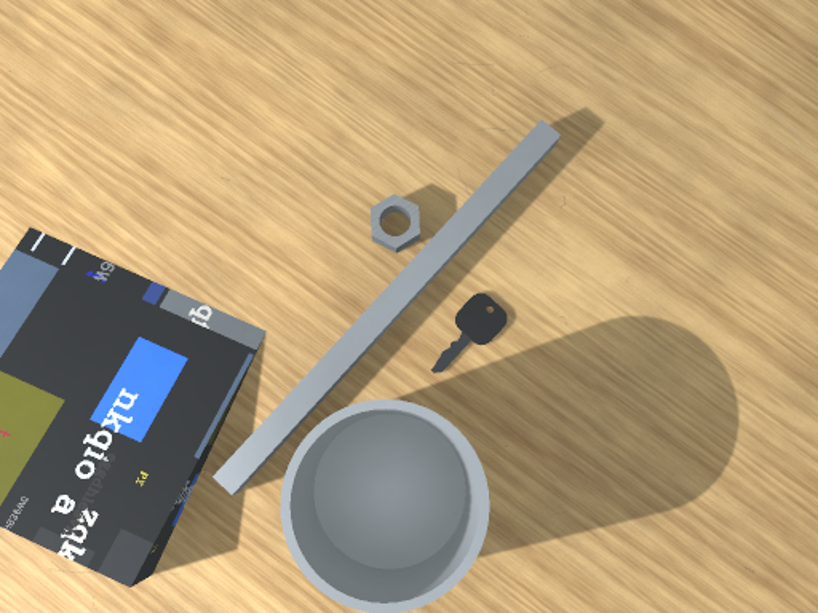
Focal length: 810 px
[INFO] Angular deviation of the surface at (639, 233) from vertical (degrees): 90
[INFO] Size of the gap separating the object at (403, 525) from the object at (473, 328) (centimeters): 2.2
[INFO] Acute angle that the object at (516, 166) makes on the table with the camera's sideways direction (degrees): 48
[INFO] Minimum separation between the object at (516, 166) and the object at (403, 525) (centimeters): 1.4
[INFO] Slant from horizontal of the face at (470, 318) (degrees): 0
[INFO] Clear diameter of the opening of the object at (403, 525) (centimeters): 8.1
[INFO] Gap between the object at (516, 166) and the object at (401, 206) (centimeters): 0.7
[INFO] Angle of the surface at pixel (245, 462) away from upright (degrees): 89
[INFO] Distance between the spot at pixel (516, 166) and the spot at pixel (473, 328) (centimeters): 8.8
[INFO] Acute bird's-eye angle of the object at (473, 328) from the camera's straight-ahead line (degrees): 44
